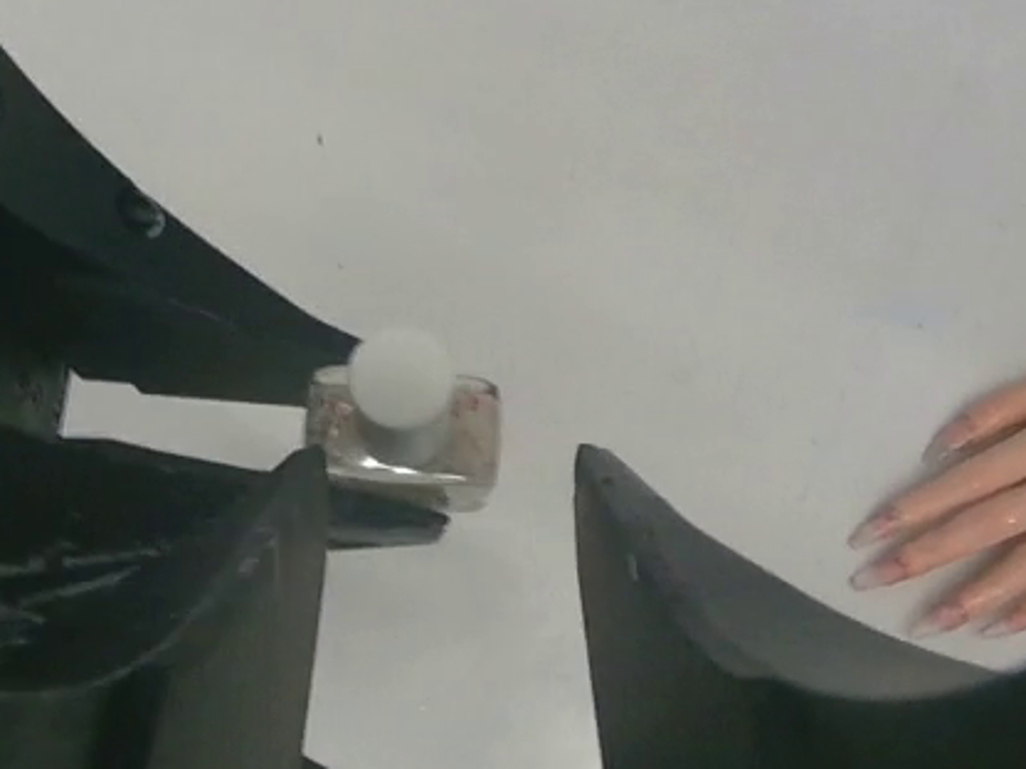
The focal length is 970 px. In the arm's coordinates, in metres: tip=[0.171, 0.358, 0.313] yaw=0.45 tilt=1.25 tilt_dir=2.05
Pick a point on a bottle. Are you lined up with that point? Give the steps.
Bottle: at (405, 437)
Going straight down, the gripper lands at: (450, 471)
Gap right in the picture ~ -0.007 m
Gap up in the picture ~ 0.003 m
Picture right, in the arm's axes = (cos(yaw), sin(yaw)) = (cos(0.45), sin(0.45)) = (0.900, 0.435)
Picture up, in the arm's axes = (-sin(yaw), cos(yaw)) = (-0.435, 0.900)
Move = gap right * picture right + gap up * picture up = -0.007 * (0.900, 0.435) + 0.003 * (-0.435, 0.900) = (-0.008, 0.000) m
Target = tip + move = (0.171, 0.358) + (-0.008, 0.000) = (0.163, 0.358) m
Length of the move = sqrt((-0.008)**2 + 0.000**2) = 0.008 m
Lined up (within 0.02 m)? 0.008 < 0.02, so yes
